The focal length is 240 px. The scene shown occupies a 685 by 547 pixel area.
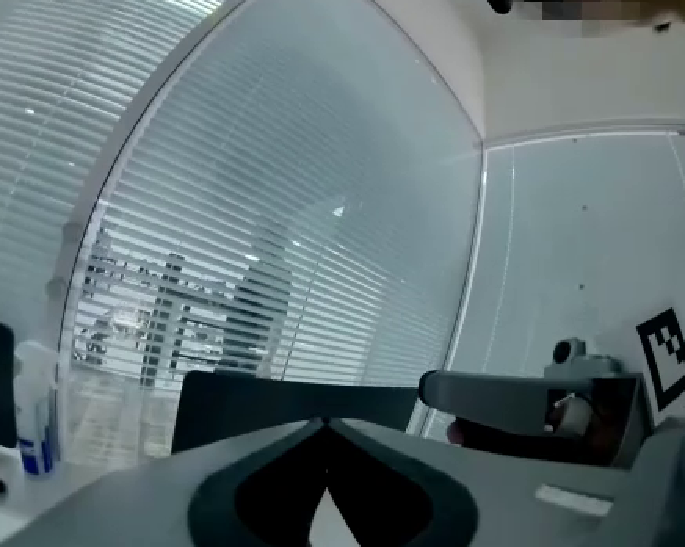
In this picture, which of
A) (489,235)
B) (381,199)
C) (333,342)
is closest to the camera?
(333,342)

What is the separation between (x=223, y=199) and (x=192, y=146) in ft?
0.388

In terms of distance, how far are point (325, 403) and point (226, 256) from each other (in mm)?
413

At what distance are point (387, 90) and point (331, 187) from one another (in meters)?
0.462

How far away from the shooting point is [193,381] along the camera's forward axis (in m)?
0.338

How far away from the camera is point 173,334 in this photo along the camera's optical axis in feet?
1.165

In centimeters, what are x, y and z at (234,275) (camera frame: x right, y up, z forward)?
(-20.8, 0.0, 43.1)

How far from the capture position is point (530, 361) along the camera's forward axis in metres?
0.765

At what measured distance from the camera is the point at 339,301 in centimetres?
59.5

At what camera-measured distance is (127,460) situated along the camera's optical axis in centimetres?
26.5

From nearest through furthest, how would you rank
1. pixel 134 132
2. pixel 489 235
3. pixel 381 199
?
1. pixel 134 132
2. pixel 381 199
3. pixel 489 235

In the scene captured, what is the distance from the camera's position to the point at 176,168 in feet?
1.170

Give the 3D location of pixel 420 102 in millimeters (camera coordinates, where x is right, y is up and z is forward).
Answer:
(307, 671, 822)

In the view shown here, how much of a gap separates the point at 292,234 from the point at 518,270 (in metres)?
0.977

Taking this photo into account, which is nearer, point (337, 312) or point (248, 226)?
point (248, 226)

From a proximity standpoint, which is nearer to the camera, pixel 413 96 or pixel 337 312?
pixel 337 312

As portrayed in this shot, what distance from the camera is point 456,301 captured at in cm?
102.6

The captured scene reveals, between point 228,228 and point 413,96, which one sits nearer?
point 228,228

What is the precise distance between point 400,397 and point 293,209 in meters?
0.677

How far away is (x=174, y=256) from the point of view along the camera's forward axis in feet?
1.184

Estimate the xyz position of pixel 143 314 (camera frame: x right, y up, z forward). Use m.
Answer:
(-0.341, -0.061, 0.324)

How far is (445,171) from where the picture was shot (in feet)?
3.032

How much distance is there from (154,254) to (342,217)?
422 millimetres
